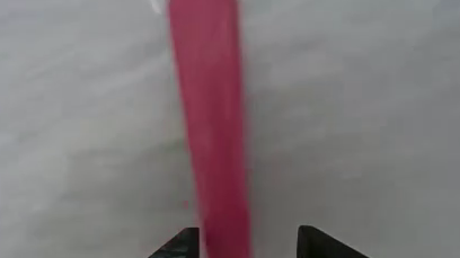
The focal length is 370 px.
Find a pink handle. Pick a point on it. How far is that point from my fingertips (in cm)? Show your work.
Where the fingertips would meet: at (243, 245), depth ≈ 11.0 cm
Pink handle: at (202, 1), depth ≈ 10.1 cm
Ahead = object depth − fingertip depth = 10.1 − 11.0 = -0.9 cm
Right of the fingertips ≈ -1.2 cm
Down from the fingertips ≈ -6.9 cm
Total distance = √(ahead² + right² + down²) = √((-0.9)² + (-1.2)² + (-6.9)²) = 7.1 cm
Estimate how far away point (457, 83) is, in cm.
10.7
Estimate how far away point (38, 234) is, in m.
0.117
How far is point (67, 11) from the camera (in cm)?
10.3
